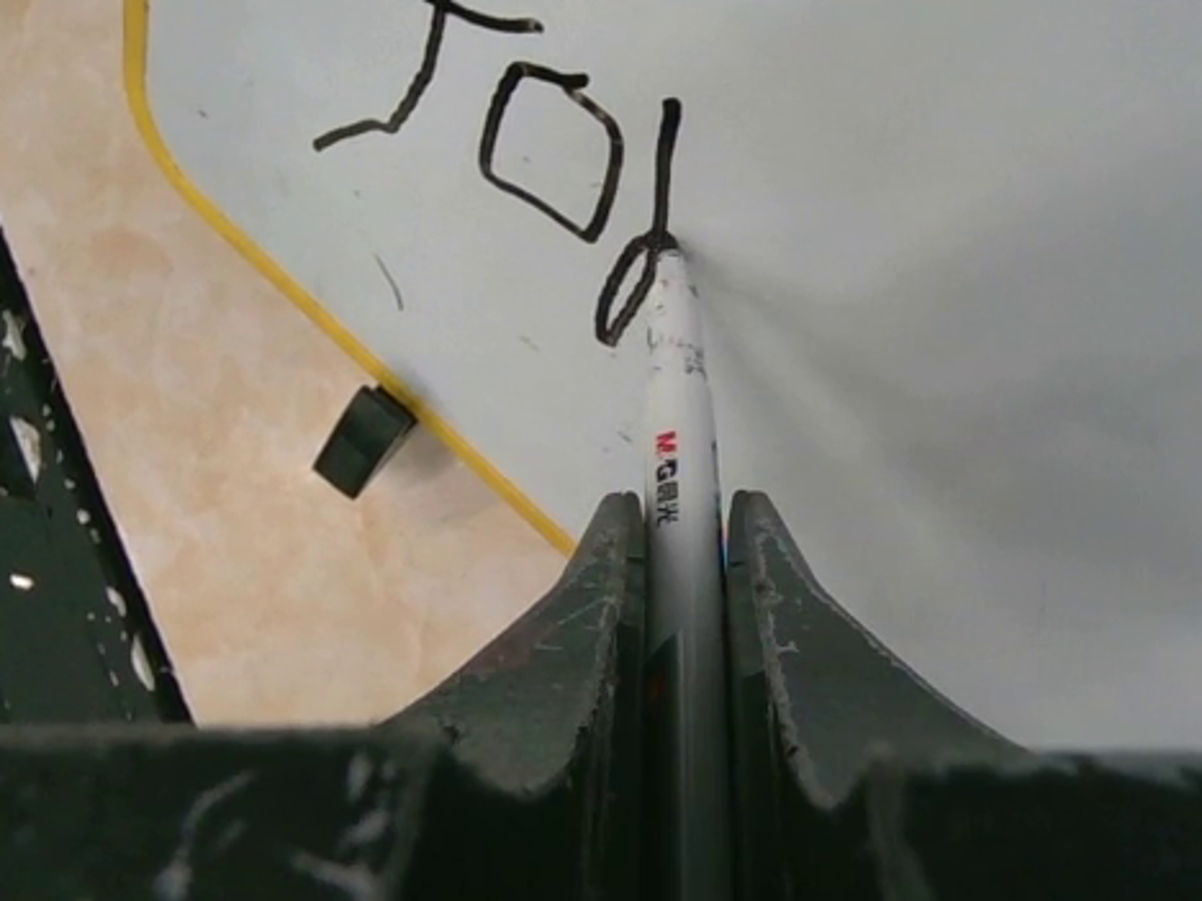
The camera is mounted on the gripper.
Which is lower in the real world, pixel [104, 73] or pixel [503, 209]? The one that's lower is pixel [104, 73].
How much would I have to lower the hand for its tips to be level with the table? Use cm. To bring its tips level with the table, the hand must descend 13.7 cm.
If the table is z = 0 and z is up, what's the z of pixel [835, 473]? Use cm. Measured up from the table, pixel [835, 473] is at 8.9 cm.
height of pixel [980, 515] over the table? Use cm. Measured up from the table, pixel [980, 515] is at 10.1 cm.
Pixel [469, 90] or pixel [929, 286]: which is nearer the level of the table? The one that's lower is pixel [469, 90].
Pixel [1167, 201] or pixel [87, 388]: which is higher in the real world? Of pixel [1167, 201] and pixel [87, 388], pixel [1167, 201] is higher.
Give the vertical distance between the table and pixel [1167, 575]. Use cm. Pixel [1167, 575] is 11.4 cm above the table.
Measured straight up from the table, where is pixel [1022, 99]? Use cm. Relative to the table, the height of pixel [1022, 99] is 14.5 cm.
